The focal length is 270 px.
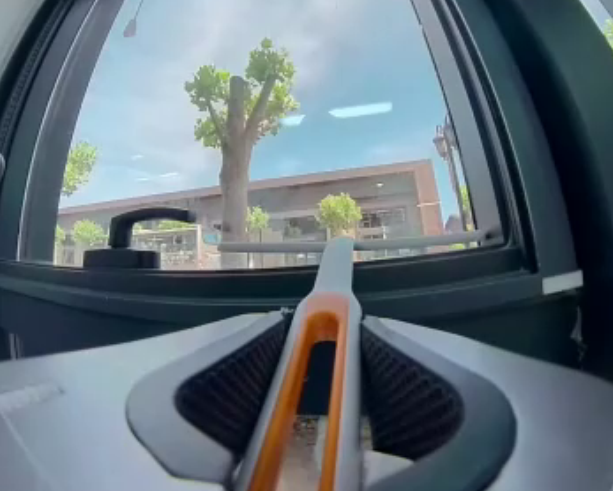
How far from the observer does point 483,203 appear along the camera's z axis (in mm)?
202

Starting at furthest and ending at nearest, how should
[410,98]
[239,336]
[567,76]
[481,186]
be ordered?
[410,98], [481,186], [567,76], [239,336]

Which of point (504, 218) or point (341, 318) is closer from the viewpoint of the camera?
point (341, 318)

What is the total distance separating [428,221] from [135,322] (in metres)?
0.288

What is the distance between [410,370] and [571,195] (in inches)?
6.68

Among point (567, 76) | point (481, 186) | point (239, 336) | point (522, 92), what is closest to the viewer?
point (239, 336)

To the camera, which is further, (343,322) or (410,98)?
(410,98)

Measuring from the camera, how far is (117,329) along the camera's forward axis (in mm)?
222

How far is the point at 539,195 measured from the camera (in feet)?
0.459

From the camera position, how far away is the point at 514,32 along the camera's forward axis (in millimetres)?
130

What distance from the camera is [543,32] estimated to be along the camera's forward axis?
11.1 cm

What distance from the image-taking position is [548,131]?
13.3cm

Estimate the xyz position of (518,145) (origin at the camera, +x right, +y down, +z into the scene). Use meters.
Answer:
(0.149, -0.064, 0.144)

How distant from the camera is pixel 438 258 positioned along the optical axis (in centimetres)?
18.1

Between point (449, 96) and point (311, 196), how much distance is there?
0.185 metres

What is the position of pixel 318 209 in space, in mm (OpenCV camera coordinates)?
(13, -39, 285)

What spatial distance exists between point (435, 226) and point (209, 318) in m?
0.220

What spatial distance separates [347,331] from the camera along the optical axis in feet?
0.352

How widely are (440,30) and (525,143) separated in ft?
0.515

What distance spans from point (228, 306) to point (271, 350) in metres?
0.107

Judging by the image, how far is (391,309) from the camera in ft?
0.547

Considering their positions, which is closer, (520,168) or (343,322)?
(343,322)

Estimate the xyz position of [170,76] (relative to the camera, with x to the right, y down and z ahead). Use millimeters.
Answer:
(-232, -265, 359)
